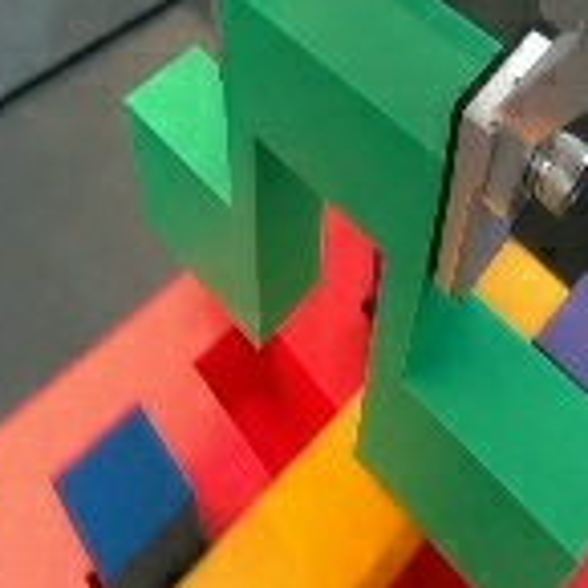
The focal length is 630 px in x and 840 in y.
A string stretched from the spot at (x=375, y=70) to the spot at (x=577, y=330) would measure 11.9 centimeters.
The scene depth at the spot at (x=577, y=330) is 20.3 centimeters.
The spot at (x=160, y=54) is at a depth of 45.1 centimeters.
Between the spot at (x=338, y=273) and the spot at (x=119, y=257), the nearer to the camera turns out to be the spot at (x=338, y=273).
